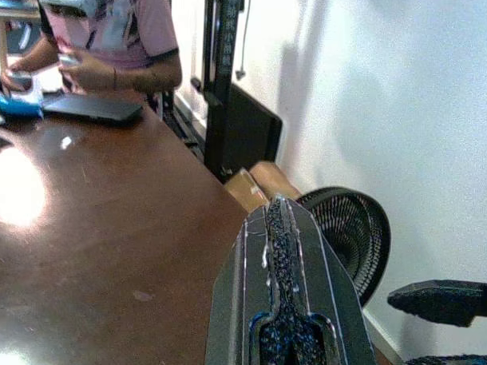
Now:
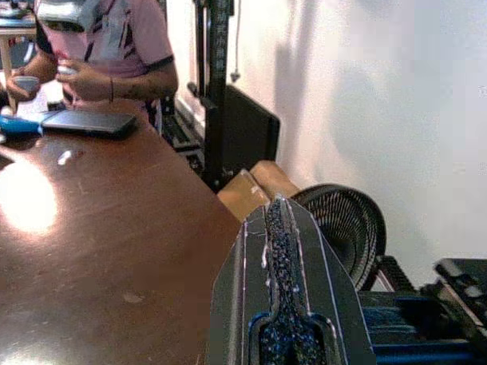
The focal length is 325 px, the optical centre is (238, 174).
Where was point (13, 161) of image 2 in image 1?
[11, 144]
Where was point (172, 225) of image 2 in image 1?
[183, 220]
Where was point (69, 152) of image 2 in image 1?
[71, 139]
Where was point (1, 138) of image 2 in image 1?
[0, 119]
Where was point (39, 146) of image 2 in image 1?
[40, 130]
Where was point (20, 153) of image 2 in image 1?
[19, 137]
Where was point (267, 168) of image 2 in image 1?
[267, 169]
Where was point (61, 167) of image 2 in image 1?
[63, 153]
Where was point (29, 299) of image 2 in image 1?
[28, 292]
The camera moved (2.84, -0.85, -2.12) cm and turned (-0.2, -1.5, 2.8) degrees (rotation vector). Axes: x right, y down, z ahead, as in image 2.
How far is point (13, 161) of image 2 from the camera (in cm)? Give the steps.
In image 1: (11, 144)
Lens distortion: small
Corrected for the turn = (11, 144) rotated by (0.2, 1.5, -2.8) degrees = (22, 154)
Disparity in x = 22 - 13 = 9 px, too small to triangulate
Depth: about 49.1 cm
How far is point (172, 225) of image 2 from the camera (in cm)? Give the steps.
In image 1: (183, 220)
Lens distortion: small
Corrected for the turn = (183, 220) rotated by (0.2, 1.5, -2.8) degrees = (194, 221)
Disparity in x = 194 - 172 = 22 px
Pixels from centre = 194 - 238 = -44 px
Depth = (focal length * move right - pixels from centre * move ahead) / disparity = (325 * 2.84 - (-44) * (-2.12)) / 22 = (923 - 93.28) / 22 = 829.72 / 22 = 37.7 cm
